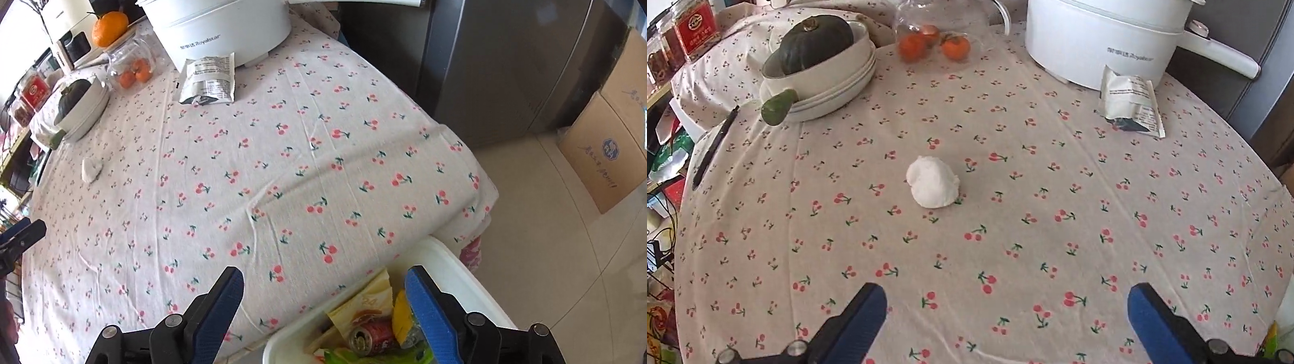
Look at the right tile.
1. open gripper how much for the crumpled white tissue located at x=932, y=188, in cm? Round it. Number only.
5
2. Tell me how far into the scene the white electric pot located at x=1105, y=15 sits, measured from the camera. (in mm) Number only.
246
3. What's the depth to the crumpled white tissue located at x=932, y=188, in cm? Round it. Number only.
22
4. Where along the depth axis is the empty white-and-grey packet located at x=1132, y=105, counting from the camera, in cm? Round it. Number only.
29
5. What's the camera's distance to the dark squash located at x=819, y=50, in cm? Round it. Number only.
24
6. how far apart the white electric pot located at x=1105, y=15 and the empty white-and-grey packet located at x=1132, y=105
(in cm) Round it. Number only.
11
